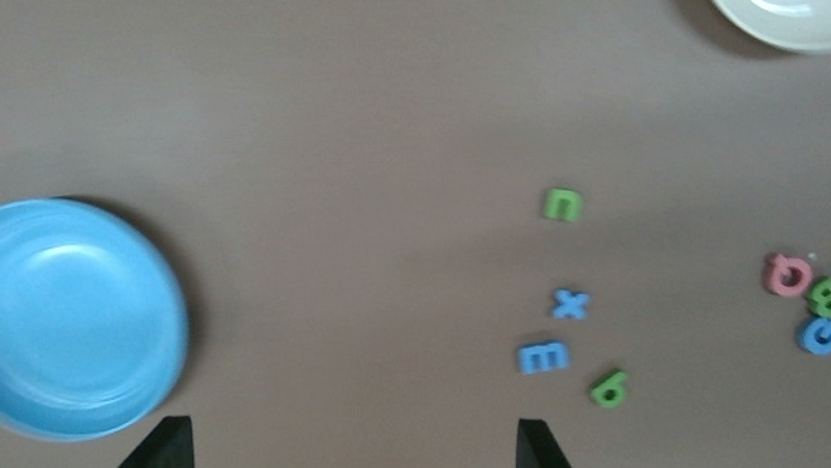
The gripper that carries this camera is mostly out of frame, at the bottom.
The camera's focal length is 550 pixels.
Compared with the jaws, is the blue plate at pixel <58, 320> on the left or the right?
My answer: left.
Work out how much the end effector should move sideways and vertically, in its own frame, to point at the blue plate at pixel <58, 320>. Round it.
Go 26 cm left and 3 cm down.
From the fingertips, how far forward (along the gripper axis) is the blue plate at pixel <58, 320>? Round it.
About 28 cm, forward only.
